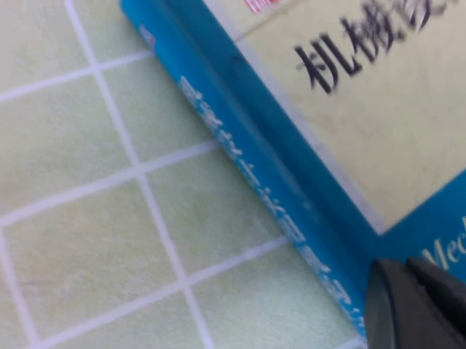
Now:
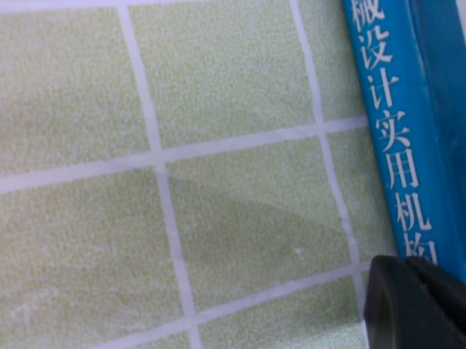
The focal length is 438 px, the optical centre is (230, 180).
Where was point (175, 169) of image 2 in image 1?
[153, 176]
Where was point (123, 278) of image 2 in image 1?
[127, 258]
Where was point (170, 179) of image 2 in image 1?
[150, 184]
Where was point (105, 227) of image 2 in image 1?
[110, 224]
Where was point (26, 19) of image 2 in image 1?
[38, 98]
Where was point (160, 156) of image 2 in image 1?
[141, 170]
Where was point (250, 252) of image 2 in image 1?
[220, 227]
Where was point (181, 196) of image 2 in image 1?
[161, 195]
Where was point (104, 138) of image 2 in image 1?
[100, 164]
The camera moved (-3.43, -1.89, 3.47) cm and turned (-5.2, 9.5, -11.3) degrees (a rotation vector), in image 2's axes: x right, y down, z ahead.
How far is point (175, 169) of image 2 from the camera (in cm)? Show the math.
In image 1: (153, 176)
Lens distortion: small
Without the rotation = (153, 176) rotated by (5.2, -9.5, 11.3) degrees = (81, 112)
Parallax in x = 81 - 175 = -94 px
Pixels from centre = 81 - 230 = -149 px
Depth = (focal length × move right - pixels from centre × move ahead) / parallax = (438 × (-3.43) - (-149) × 3.47) / (-94) = (-1502.34 - (-517.03)) / (-94) = -985.31 / (-94) = 10.5 cm
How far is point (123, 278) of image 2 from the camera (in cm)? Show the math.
In image 1: (127, 258)
Lens distortion: small
Without the rotation = (127, 258) rotated by (5.2, -9.5, 11.3) degrees = (38, 191)
Parallax in y = 191 - 278 = -87 px
Pixels from centre = 191 - 180 = 11 px
Depth = (focal length × move down - pixels from centre × move ahead) / parallax = (438 × (-1.89) - 11 × 3.47) / (-87) = (-827.82 - 38.17) / (-87) = -865.99 / (-87) = 10.0 cm
